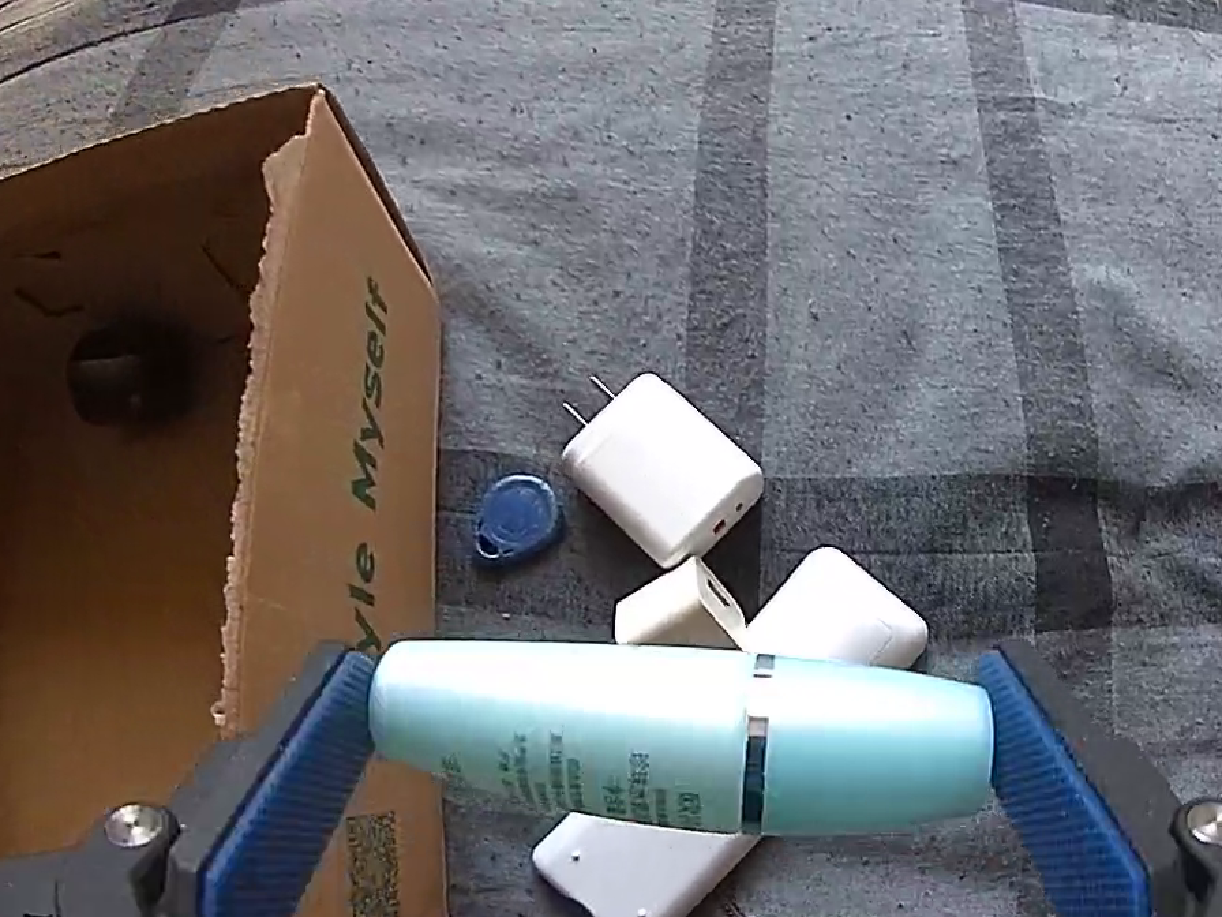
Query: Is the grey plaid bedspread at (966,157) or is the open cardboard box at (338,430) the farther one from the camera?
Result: the grey plaid bedspread
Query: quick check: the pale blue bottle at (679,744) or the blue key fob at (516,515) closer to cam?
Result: the pale blue bottle
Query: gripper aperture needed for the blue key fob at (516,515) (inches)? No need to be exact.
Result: 1 inch
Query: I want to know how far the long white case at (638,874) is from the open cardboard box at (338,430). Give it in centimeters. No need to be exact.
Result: 15 centimeters
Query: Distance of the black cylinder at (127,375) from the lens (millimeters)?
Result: 261 millimeters
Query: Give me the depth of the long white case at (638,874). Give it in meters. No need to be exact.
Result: 0.21 meters
